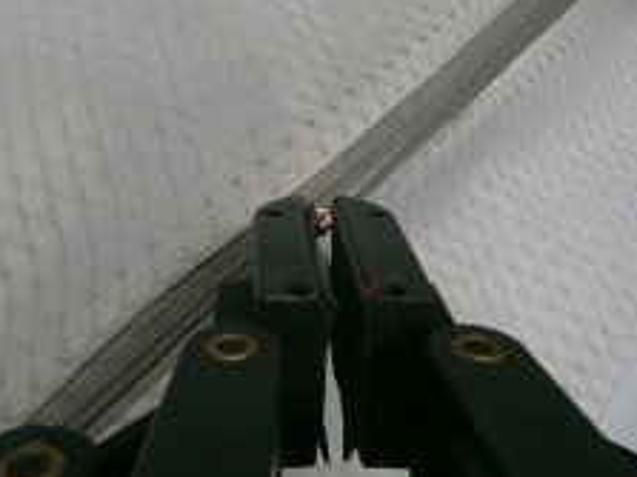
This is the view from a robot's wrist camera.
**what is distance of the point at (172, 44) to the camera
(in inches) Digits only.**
6.6

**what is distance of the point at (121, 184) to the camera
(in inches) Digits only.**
5.8

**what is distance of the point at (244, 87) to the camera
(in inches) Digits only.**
6.6

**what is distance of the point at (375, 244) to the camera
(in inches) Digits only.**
3.7

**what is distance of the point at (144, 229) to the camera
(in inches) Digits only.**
5.5

